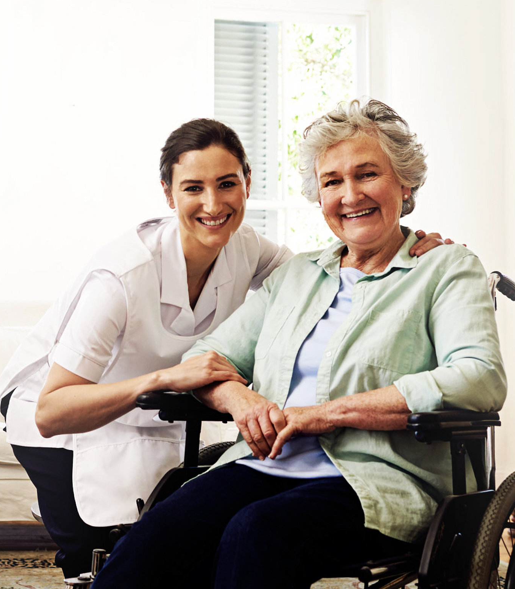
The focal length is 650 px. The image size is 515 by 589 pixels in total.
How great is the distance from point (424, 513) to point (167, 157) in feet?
3.49

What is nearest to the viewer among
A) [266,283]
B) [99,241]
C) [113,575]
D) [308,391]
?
[113,575]

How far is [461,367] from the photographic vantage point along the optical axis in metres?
1.21

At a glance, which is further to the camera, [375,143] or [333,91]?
[333,91]

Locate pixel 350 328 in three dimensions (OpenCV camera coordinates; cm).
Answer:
(20, 7, 139)

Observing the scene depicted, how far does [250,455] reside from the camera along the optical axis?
55.3 inches

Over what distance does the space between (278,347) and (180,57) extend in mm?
2584

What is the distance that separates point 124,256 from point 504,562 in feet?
6.09

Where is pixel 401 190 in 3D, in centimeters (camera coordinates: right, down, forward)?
(34, -25, 156)

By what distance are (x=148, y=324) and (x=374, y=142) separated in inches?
27.2

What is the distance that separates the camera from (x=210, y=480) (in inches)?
52.7

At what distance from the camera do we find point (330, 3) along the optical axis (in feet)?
12.1

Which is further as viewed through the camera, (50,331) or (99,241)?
(99,241)

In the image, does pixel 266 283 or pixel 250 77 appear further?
pixel 250 77

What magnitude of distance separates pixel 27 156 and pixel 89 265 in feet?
7.04

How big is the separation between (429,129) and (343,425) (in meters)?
2.68

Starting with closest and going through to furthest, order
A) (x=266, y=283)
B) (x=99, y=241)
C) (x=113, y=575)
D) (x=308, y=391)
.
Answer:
1. (x=113, y=575)
2. (x=308, y=391)
3. (x=266, y=283)
4. (x=99, y=241)

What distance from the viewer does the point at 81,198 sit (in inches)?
138

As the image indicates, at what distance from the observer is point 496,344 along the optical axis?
127 centimetres

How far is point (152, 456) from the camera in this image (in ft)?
5.34

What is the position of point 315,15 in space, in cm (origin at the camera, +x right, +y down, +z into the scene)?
(33, -159, 373)

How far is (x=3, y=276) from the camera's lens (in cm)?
347

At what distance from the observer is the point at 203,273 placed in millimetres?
1761
